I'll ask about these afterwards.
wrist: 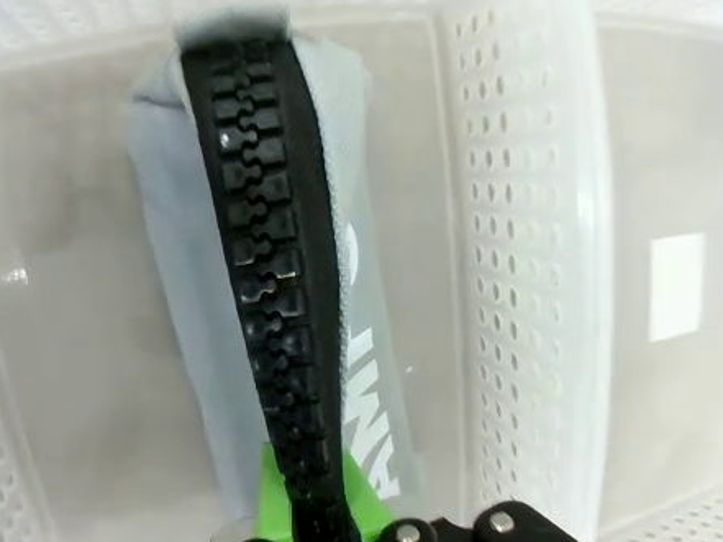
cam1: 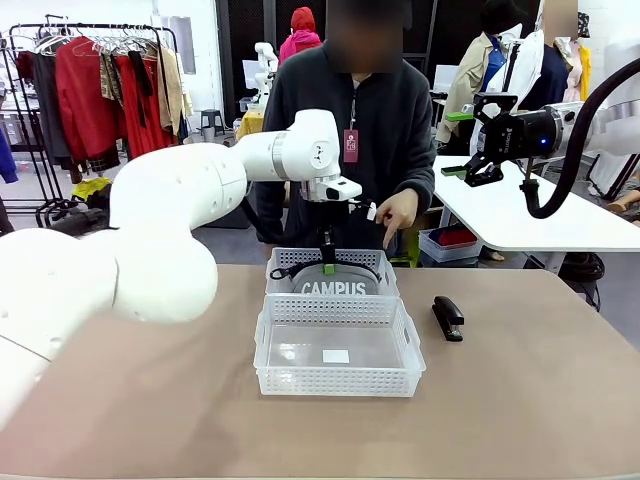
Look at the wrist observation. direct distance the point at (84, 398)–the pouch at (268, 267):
5.2 inches
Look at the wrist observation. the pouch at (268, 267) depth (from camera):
4.6 inches
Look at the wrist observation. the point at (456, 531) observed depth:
4.2 inches
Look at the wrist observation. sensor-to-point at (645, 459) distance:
11.1 inches
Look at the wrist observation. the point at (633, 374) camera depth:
10.5 inches
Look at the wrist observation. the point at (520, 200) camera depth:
7.5 inches
